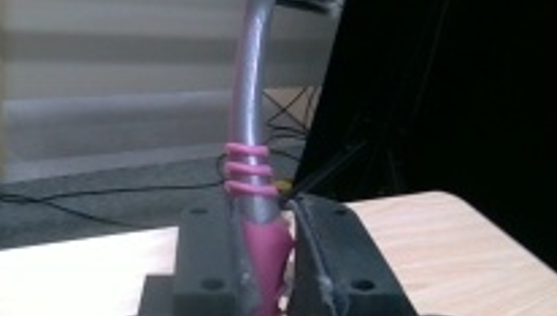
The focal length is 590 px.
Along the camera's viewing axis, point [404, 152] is 1442 mm out.
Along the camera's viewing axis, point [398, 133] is 1442 mm out.
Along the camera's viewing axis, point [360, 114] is 1540 mm out.
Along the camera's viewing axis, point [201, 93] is 1864 mm out.
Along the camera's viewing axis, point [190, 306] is 75 mm out.
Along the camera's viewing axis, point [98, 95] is 1548 mm out.
